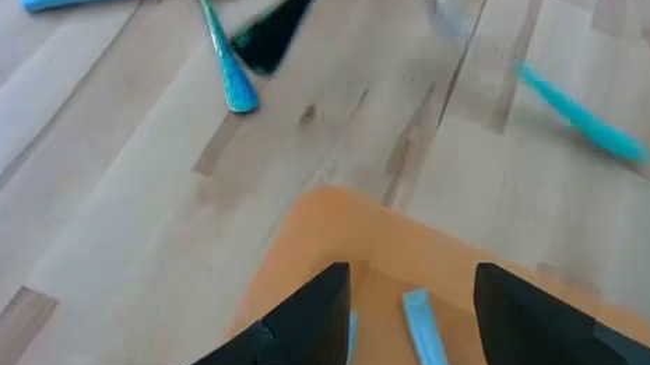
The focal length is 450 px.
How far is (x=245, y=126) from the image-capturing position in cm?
30.3

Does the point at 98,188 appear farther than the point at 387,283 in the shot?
Yes

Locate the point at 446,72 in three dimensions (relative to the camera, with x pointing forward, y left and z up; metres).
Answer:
(0.330, -0.090, 0.081)

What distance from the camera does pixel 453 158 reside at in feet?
0.979

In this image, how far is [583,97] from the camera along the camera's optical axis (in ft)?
1.069

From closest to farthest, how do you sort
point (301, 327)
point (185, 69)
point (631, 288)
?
1. point (301, 327)
2. point (631, 288)
3. point (185, 69)

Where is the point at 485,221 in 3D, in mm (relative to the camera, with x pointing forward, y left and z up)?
(279, -103, -25)

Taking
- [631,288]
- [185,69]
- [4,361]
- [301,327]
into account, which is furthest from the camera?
[185,69]

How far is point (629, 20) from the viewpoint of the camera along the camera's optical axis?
0.363 m

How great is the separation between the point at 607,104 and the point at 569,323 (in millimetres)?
320

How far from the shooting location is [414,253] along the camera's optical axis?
0.882ft

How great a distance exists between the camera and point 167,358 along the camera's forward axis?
0.241 m

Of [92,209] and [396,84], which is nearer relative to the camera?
[92,209]

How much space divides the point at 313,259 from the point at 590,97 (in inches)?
9.55

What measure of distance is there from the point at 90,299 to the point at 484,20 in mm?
332

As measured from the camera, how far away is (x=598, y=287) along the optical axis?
0.262 metres

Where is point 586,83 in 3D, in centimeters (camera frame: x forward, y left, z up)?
(33.2, -20.2, 7.7)

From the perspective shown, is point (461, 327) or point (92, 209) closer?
point (461, 327)

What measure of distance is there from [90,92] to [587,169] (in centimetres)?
33.7

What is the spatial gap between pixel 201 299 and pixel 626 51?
370mm

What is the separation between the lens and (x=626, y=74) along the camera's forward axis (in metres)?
0.337

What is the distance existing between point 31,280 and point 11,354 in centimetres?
3.8

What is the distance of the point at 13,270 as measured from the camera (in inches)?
10.19
